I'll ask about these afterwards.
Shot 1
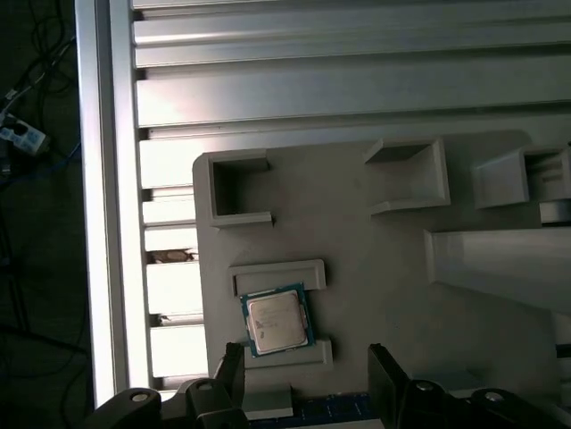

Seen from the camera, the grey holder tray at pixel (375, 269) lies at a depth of 8.6 inches.
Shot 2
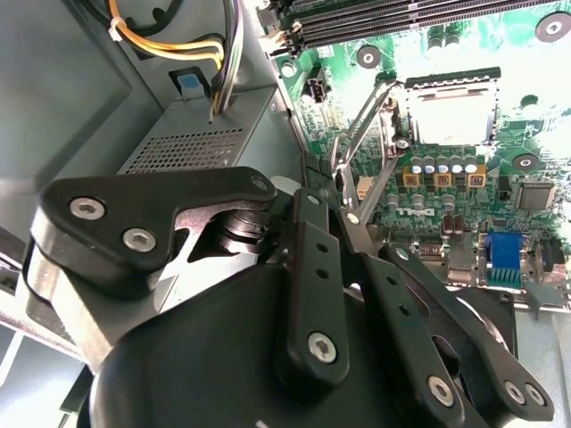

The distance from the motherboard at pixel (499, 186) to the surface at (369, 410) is 7.5 inches.
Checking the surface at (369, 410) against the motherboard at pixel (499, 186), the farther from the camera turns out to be the motherboard at pixel (499, 186).
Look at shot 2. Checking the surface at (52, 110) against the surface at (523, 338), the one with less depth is the surface at (52, 110).
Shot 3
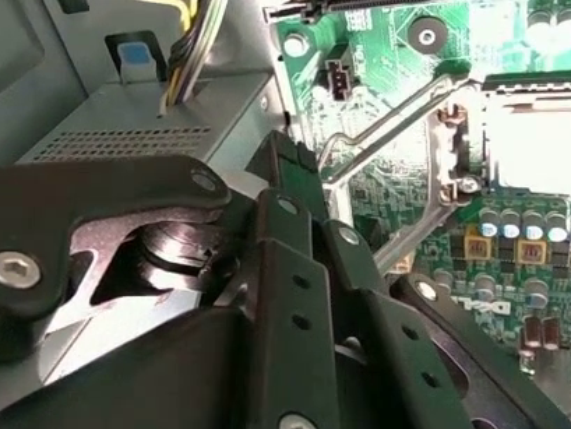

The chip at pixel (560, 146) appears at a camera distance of 6.9 inches.
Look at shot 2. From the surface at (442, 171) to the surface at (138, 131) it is 7.9 inches.
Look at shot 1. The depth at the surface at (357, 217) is 8.6 inches.
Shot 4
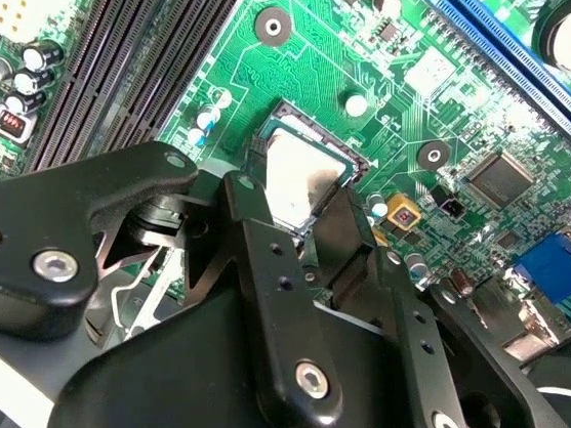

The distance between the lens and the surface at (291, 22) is 5.2 inches.
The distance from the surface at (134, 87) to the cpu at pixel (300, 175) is 2.6 inches.
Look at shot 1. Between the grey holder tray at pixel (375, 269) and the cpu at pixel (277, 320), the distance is 2.7 inches.
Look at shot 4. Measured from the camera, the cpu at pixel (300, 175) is 6.0 inches away.
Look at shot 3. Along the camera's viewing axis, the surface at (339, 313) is 4.4 inches out.
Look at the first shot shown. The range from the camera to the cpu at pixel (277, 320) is 8.0 inches.
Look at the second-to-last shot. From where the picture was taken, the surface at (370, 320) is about 3.9 inches away.
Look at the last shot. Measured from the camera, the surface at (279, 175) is 6.0 inches away.
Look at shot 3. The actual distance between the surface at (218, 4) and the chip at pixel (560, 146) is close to 4.6 inches.
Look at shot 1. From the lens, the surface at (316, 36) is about 9.1 inches away.
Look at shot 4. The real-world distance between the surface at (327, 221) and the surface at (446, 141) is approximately 2.1 inches.
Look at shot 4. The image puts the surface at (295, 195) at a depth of 6.2 inches.
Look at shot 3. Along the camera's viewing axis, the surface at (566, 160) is 7.0 inches out.
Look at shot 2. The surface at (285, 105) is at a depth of 8.8 inches.
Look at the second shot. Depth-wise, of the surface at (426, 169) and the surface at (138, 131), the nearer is the surface at (426, 169).
